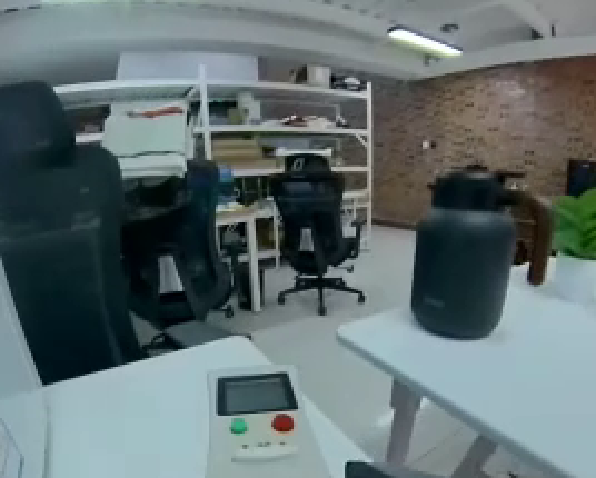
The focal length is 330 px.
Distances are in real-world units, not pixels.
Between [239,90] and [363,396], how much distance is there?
293.4 centimetres

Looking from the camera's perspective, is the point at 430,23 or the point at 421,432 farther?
the point at 430,23

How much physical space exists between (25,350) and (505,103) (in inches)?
217.67

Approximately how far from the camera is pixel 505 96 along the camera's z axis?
14.083 feet

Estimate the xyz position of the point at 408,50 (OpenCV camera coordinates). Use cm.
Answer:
(162.4, -282.7, 473.0)

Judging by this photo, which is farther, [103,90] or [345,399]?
[103,90]

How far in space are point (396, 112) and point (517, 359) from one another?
5757mm

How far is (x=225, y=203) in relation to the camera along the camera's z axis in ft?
7.871

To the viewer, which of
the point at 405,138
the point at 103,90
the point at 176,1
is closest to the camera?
the point at 103,90

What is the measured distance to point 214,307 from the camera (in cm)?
142.1

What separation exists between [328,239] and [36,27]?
3167 mm

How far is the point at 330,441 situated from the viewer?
0.236m

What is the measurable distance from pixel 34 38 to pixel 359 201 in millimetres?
3703

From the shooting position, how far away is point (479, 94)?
4557 mm

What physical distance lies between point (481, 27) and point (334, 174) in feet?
11.937

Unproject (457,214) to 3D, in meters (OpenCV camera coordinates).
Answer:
(0.200, -0.035, 0.412)

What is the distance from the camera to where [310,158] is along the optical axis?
84.87 inches

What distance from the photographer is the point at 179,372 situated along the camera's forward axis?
33.7cm

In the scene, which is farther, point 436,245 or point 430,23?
point 430,23

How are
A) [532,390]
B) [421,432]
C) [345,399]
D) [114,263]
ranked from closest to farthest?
[532,390]
[114,263]
[421,432]
[345,399]

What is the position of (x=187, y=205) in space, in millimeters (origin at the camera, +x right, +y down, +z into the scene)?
(-448, -146, 1346)

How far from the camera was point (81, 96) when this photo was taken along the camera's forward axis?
99.55 inches

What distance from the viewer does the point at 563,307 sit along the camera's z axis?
511 millimetres
